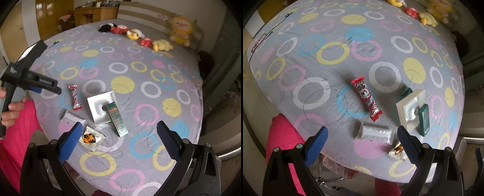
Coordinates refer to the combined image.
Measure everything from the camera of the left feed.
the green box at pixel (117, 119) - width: 3.5 cm.
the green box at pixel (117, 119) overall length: 11.9 cm.
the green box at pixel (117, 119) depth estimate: 30.1 cm.
